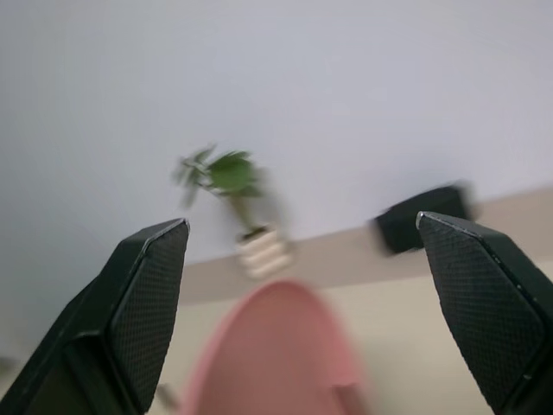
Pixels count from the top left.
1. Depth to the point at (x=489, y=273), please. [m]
0.070 metres
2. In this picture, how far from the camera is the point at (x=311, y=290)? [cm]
25.0 centimetres
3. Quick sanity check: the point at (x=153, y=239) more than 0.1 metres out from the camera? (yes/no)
No
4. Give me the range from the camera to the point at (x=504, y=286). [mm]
66 millimetres
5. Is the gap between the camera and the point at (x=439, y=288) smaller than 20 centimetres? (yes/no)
Yes
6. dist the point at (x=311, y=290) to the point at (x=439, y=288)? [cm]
16.3 centimetres
